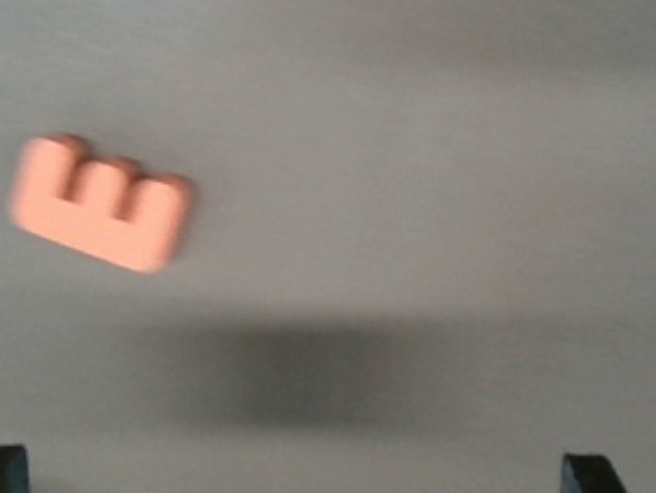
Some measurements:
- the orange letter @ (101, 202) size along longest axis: 0.036 m
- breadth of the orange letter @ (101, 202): 0.022 m
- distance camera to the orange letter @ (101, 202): 0.184 m
